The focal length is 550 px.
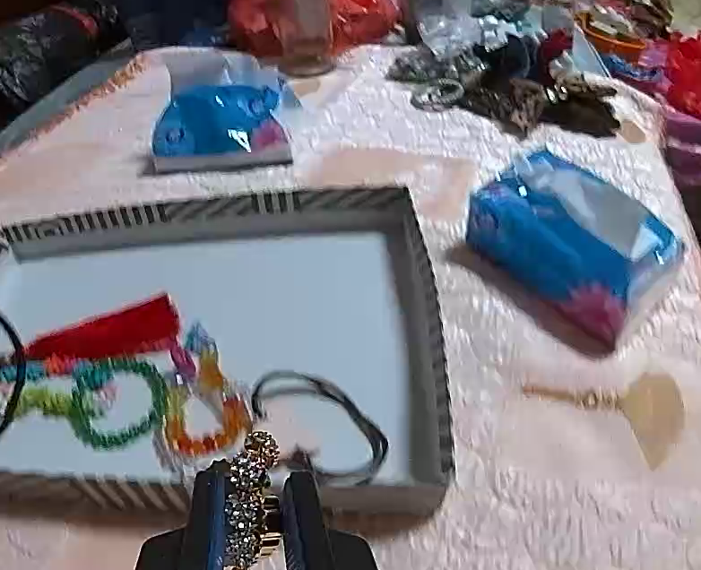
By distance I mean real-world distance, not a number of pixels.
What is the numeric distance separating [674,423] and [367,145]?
361 mm

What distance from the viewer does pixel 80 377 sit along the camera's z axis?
312 mm

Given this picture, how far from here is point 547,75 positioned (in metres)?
0.537

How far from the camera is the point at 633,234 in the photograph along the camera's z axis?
0.296 meters

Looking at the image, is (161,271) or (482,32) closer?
(161,271)

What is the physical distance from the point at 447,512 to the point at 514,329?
131 millimetres

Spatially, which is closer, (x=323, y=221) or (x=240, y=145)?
(x=323, y=221)

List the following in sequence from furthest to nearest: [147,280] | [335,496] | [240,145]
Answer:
[240,145]
[147,280]
[335,496]

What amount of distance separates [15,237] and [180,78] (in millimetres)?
216

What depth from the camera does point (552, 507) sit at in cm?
24.9

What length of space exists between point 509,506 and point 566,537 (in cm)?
3.4

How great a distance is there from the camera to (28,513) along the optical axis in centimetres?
24.5

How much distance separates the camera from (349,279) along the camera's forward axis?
0.373 metres

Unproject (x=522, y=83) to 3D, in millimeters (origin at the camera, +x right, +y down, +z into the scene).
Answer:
(184, -209, 531)

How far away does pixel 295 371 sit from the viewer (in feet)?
1.034

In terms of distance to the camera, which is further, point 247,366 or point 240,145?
point 240,145

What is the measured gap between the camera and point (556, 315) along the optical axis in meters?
0.345

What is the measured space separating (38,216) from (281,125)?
246mm

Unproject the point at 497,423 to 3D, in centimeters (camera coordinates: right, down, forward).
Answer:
(8.2, 7.3, 28.8)

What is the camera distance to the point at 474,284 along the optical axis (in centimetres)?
36.8

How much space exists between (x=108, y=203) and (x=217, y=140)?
116mm

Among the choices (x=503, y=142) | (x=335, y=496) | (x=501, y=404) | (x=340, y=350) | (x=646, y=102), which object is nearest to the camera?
(x=335, y=496)

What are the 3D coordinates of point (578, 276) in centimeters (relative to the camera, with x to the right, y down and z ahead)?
(14.1, -0.8, 32.0)
